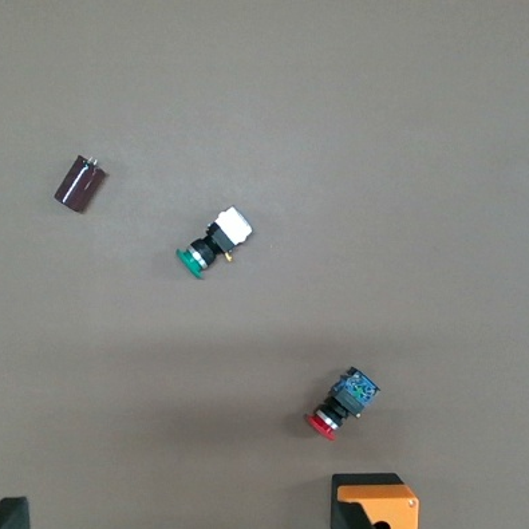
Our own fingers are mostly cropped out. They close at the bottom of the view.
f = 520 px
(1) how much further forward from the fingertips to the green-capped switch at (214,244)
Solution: 15.1 in forward.
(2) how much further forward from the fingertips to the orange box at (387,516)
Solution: 13.9 in forward.
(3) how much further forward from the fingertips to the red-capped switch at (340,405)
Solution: 15.3 in forward.
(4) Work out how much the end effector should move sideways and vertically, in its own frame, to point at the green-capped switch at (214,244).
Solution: You'd move 0.4 in right and 3.8 in up.
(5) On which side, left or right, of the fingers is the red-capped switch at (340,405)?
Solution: My answer: right.
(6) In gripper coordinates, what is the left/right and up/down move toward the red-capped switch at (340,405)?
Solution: Move the gripper 5.7 in right and 2.9 in down.
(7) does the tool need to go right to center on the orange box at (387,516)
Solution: yes
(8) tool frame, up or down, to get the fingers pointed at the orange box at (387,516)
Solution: For pointing at the orange box at (387,516), the required vertical shift in the gripper frame is down.
